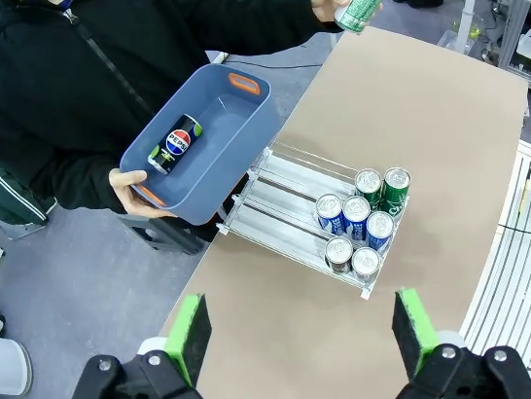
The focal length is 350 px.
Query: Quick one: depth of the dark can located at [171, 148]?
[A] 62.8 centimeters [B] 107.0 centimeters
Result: A
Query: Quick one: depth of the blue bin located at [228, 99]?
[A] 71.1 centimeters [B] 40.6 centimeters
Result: A
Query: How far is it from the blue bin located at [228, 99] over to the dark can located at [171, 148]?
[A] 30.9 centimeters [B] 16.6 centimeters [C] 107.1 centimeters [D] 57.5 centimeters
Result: B
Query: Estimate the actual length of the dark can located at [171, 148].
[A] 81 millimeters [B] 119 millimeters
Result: B
